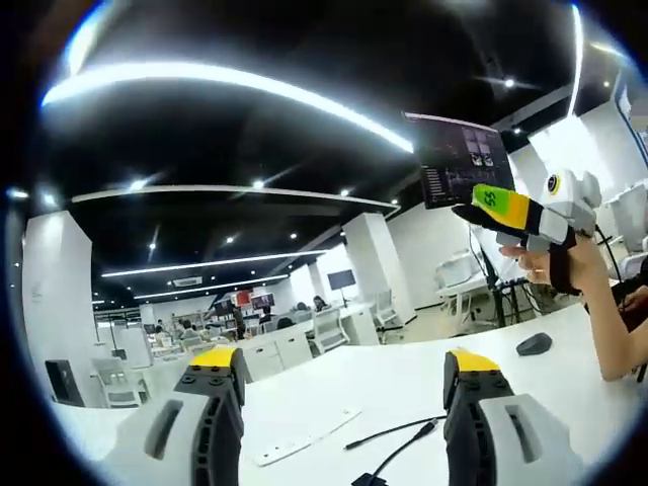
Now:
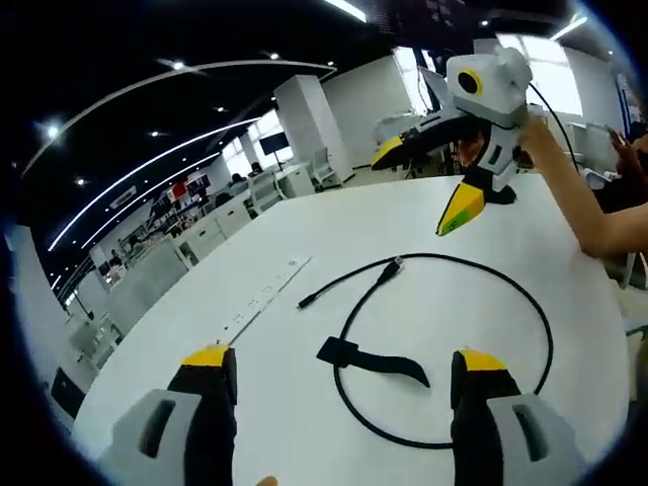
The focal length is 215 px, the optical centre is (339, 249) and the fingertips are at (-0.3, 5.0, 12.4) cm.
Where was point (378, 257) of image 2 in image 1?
[418, 417]
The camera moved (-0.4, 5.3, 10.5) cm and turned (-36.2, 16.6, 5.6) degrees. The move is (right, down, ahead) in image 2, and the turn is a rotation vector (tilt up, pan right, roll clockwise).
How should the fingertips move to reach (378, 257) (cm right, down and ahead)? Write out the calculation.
Match in image 1: (418, 417)
Lens distortion: too large to triangulate
Estimated depth ≈ 37.5 cm
Right of the camera = (x - centre x) × depth / focal length = (378 - 339) × 37.5 / 215 = 6.8 cm
Down from the camera = (y - centre y) × depth / focal length = (257 - 249) × 37.5 / 215 = 1.4 cm
From the fingertips = (right, down, depth) - fingertips = (6.8, 1.4, 37.5) - (-0.3, 5.0, 12.4) = (7.1, -3.6, 25.1) cm
Is that point where the fingertips would close? no
